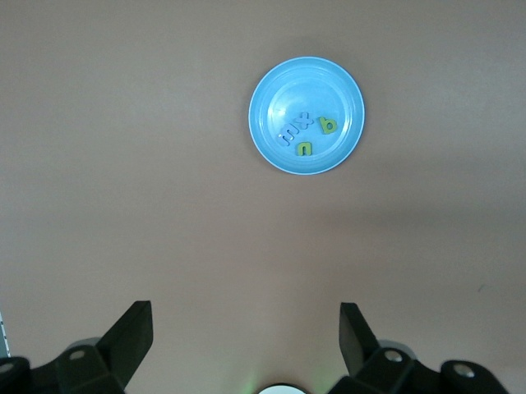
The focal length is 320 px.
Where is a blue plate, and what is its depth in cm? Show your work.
Position in the image: (307, 110)
Edges: (265, 157), (348, 74)
Size in pixels = √((348 - 265)² + (157 - 74)²) = 117 px
True size ≈ 19.8 cm
Distance = focal length · true size / size in pixels = 320 · 19.8 / 117 = 54.2 cm
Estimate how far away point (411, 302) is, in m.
0.64
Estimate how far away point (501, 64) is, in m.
0.53
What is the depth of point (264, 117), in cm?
56.9
